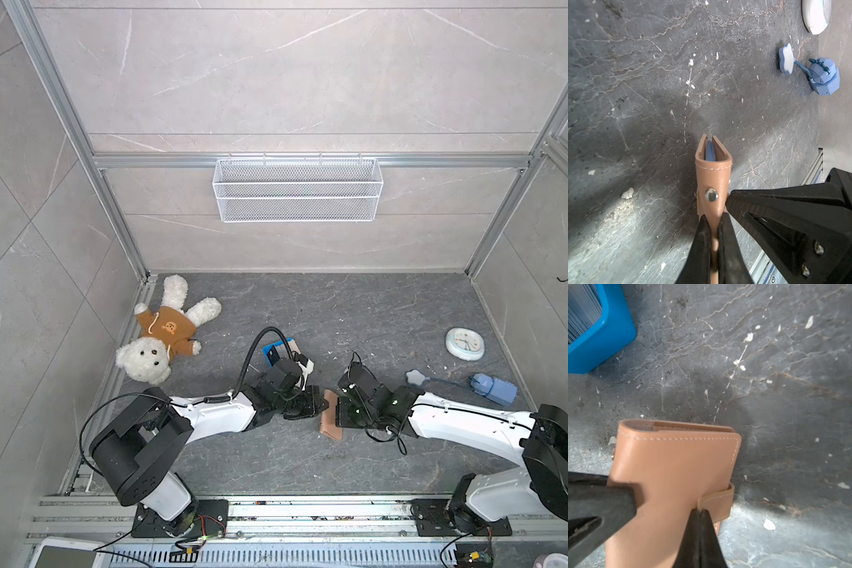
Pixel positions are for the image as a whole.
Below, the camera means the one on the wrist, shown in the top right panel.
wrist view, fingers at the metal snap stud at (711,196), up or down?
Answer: up
